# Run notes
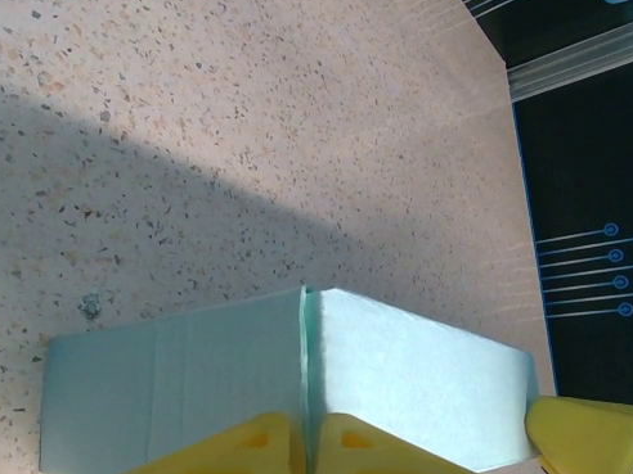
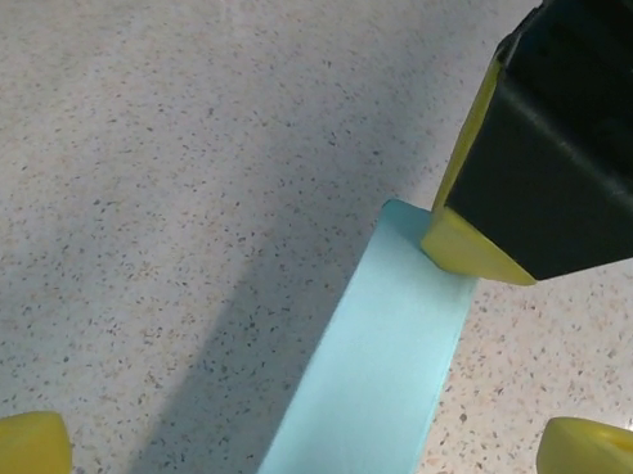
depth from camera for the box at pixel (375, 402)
About 15.5 cm
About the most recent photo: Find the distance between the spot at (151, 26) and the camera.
About 44.0 cm
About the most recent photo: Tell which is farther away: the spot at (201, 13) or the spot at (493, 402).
The spot at (201, 13)
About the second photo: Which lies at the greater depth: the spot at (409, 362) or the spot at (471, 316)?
The spot at (471, 316)
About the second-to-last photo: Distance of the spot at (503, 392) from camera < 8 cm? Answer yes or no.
No
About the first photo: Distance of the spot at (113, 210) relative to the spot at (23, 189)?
About 3.2 cm
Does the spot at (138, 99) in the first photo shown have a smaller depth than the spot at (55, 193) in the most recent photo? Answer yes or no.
Yes
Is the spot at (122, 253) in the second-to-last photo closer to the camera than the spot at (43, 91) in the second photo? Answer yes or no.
Yes
